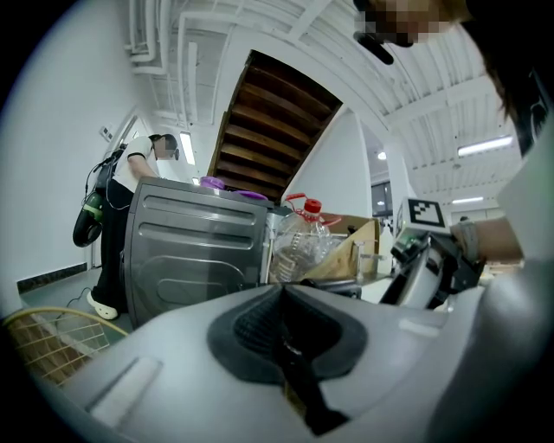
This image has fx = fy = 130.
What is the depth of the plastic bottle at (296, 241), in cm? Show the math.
Real size: about 21.6 cm
Edge pixels: (276, 234), (328, 252)
Apparent size = sqrt((328 - 276)^2 + (252 - 234)^2) = 55 px
Distance = focal length * real size / apparent size = 130 * 21.6 / 55 = 51.1 cm
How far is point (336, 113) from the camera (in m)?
1.387
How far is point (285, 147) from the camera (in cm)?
174.1
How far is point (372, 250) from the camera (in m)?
0.629
